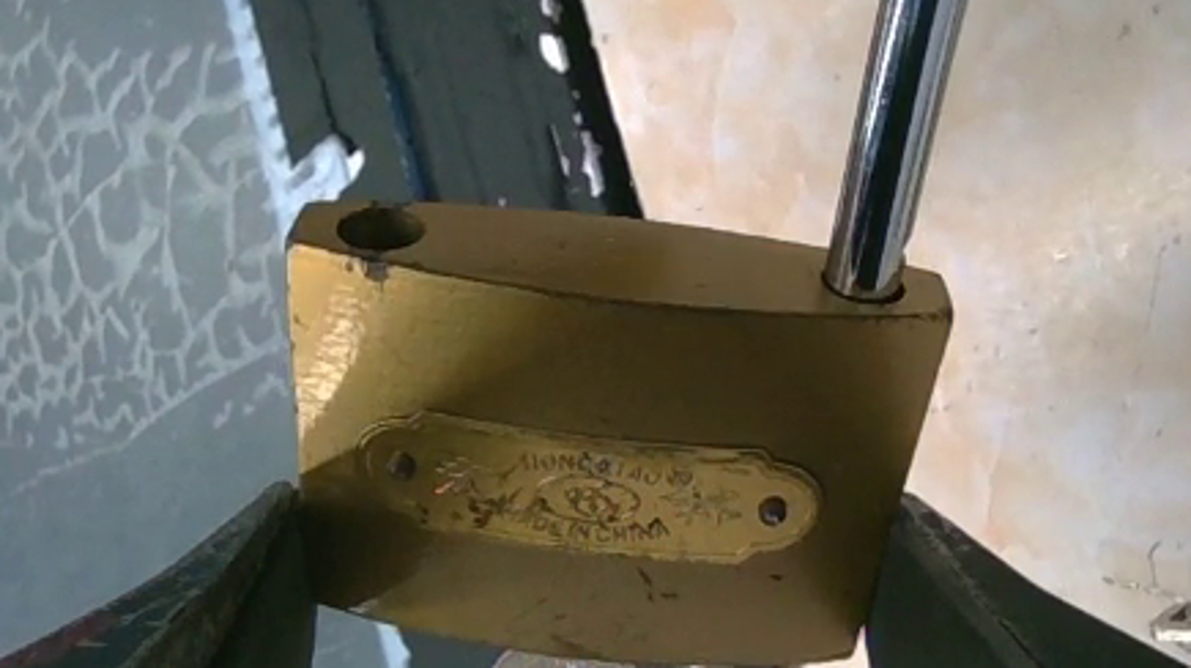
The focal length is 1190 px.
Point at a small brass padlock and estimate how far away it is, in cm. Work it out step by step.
Pixel: (609, 417)
Opposite edges: (300, 405), (904, 472)
Apparent size = √((904 − 300)² + (472 − 405)²) = 608 px
True size ≈ 6.3 cm
Distance = focal length × true size ÷ apparent size = 1190 × 6.3 ÷ 608 = 12.3 cm
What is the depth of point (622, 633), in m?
0.133
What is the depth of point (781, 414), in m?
0.119
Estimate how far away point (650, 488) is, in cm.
12.2
